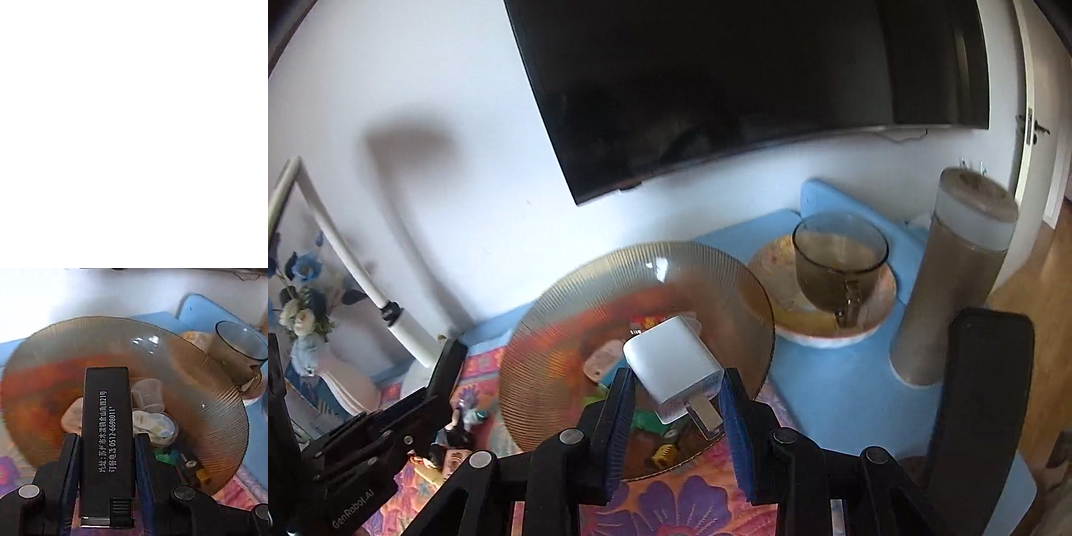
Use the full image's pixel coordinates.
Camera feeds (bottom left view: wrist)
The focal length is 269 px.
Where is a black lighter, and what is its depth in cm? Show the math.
Pixel: (107, 425)
Opposite edges: (81, 446), (134, 448)
Size in the image = √((134 - 81)² + (448 - 446)²) = 53 px
Actual size ≈ 2.3 cm
Depth = focal length · actual size / size in the image = 269 · 2.3 / 53 = 11.7 cm
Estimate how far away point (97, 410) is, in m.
0.125
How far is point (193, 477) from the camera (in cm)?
23.8
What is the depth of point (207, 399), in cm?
33.6
